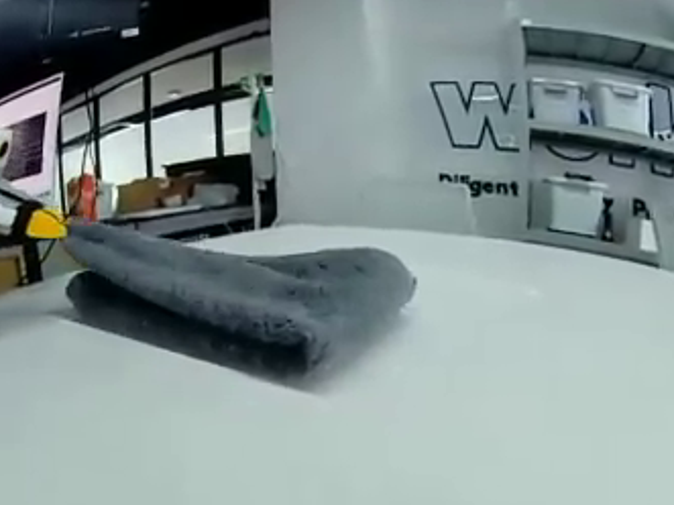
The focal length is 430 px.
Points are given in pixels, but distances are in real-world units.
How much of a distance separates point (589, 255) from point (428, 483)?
0.91 metres

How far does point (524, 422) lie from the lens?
0.675 ft

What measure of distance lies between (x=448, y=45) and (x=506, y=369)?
269.5 cm

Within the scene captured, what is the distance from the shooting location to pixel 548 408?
22.0cm

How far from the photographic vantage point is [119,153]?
4.53m

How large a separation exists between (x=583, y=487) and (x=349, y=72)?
2926mm

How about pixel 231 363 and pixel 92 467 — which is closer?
pixel 92 467

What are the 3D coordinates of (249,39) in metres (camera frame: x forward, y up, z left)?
(3.683, 2.073, 0.750)

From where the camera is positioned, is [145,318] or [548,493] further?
[145,318]

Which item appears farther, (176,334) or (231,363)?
(176,334)

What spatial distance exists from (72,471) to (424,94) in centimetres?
275.5

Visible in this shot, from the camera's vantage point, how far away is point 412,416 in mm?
215

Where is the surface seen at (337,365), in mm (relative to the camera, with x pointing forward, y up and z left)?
(282, -76, 0)

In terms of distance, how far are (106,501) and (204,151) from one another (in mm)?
4246

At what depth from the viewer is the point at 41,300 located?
504mm

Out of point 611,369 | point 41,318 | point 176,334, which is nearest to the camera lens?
point 611,369

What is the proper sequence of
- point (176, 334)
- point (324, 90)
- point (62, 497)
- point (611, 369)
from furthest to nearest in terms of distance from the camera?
point (324, 90), point (176, 334), point (611, 369), point (62, 497)

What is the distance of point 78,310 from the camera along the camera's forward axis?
1.382 ft

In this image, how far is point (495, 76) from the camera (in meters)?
2.39

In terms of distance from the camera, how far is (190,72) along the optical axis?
13.093 feet

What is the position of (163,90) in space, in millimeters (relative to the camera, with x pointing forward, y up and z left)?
(4156, 1841, 1769)

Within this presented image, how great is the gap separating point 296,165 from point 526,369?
2.82m

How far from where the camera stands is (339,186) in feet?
9.47
